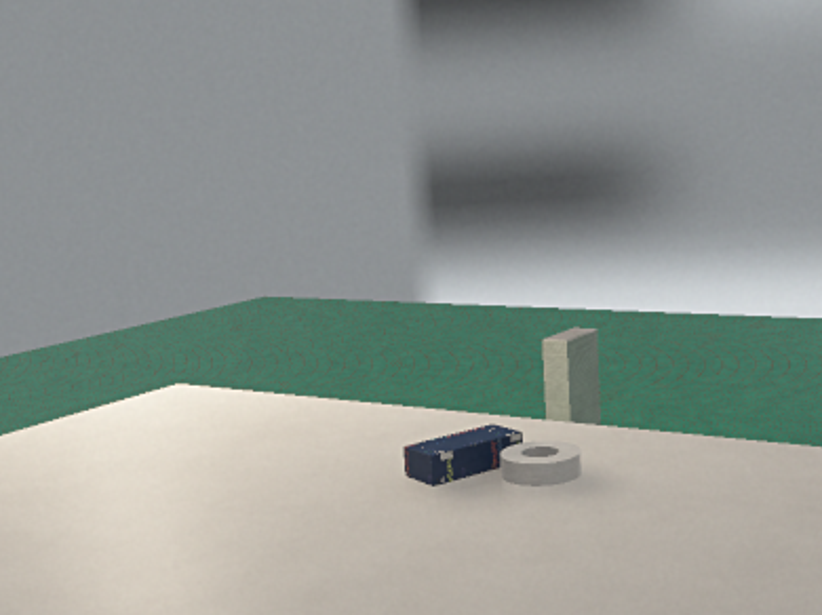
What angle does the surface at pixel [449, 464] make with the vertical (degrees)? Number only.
1
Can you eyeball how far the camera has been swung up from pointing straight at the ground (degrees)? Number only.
81
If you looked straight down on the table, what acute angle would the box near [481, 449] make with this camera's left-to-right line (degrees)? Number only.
34
